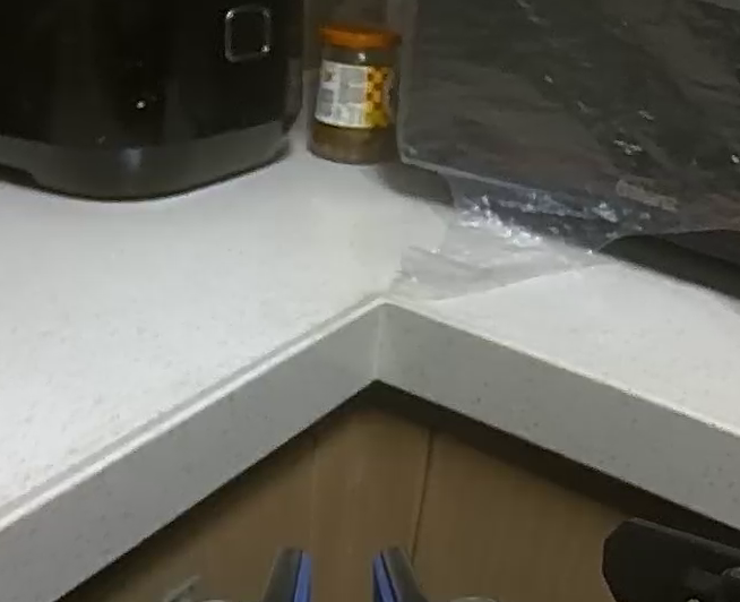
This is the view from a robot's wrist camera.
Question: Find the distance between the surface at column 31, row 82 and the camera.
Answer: 57.5cm

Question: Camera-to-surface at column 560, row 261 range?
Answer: 56.5cm

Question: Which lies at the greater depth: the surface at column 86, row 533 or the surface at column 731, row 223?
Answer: the surface at column 731, row 223

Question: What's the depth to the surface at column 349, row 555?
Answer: 55.8cm

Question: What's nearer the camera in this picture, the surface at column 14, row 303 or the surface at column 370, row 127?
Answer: the surface at column 14, row 303

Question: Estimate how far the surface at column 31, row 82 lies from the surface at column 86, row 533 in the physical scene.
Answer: 38.2cm

